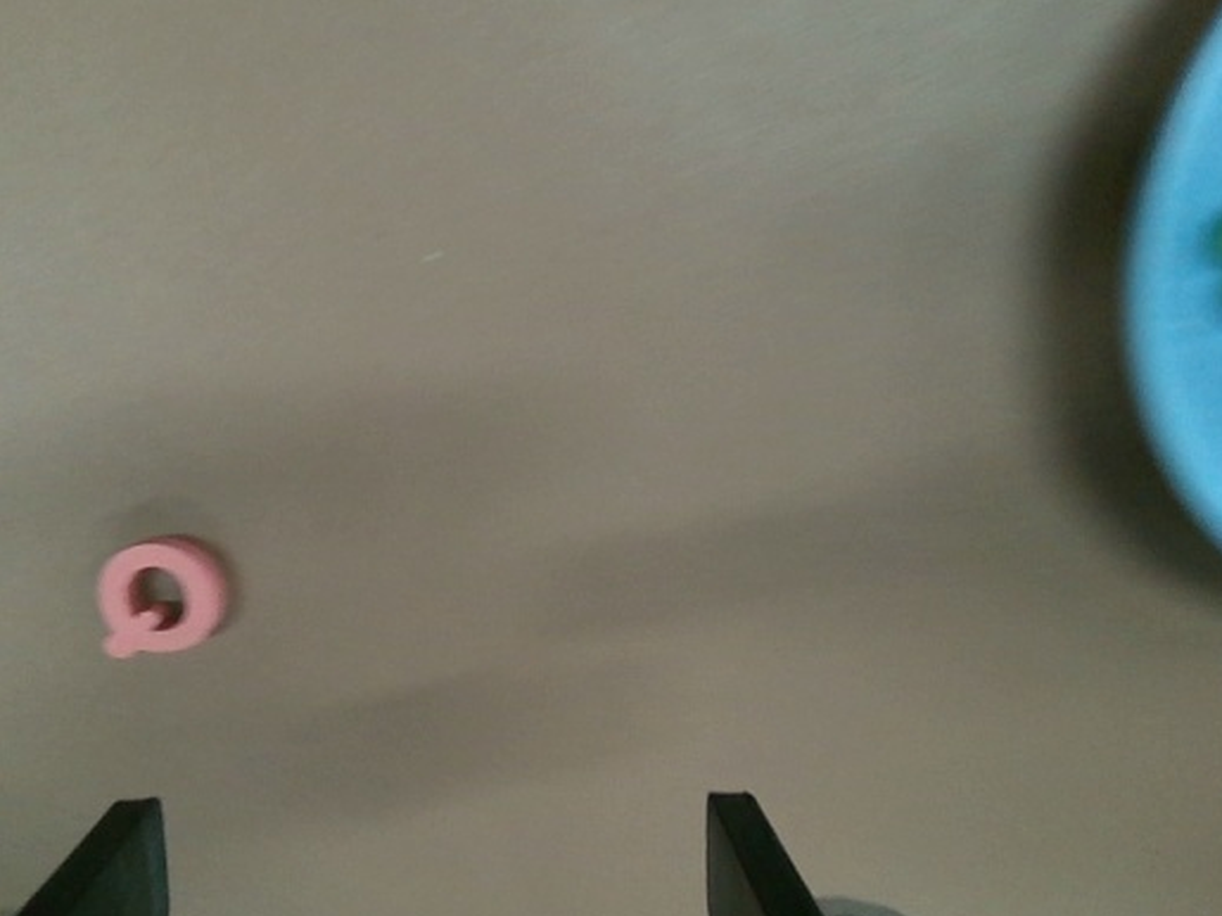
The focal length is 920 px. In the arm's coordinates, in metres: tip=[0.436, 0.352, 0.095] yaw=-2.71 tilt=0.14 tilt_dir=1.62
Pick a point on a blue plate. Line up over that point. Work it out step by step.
Blue plate: at (1189, 247)
Spot straight below the gripper: (472, 606)
Error right in the picture ~ 0.175 m
Error up in the picture ~ 0.096 m
Picture right, in the arm's axes = (cos(yaw), sin(yaw)) = (cos(-2.71), sin(-2.71)) = (-0.908, -0.418)
Picture up, in the arm's axes = (-sin(yaw), cos(yaw)) = (0.418, -0.908)
Move = error right * picture right + error up * picture up = 0.175 * (-0.908, -0.418) + 0.096 * (0.418, -0.908) = (-0.119, -0.160) m
Target = tip + move = (0.436, 0.352) + (-0.119, -0.160) = (0.317, 0.192) m
Length of the move = sqrt((-0.119)**2 + (-0.160)**2) = 0.199 m
Already lined up (within 0.02 m)? 0.199 >= 0.02, so no
